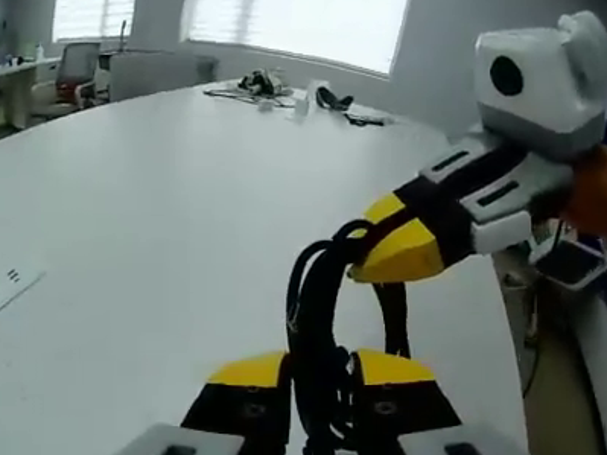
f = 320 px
Query: the depth at the white counter @ column 130, row 245? Measure in centimeters.
Result: About 37.3 cm
Query: I'm checking: pixel column 498, row 64 further than 9 cm from the camera? Reply YES or NO.
Result: YES
Query: Depth reading at pixel column 326, row 189? Measure in centimeters.
Result: About 62.3 cm
Query: Is pixel column 262, row 308 nearer to the camera than pixel column 516, row 93, or the other way round?
Result: Pixel column 516, row 93
Query: Quick one: depth of pixel column 425, row 232? Measure in centimeters.
Result: About 14.9 cm
Query: Pixel column 145, row 335 closer than 10 cm to the lens? Reply YES or NO.
Result: NO
Query: Tell me how far it is between the white counter @ column 130, row 245 and pixel column 382, row 107. Measure in centimeters.
Result: About 198.7 cm
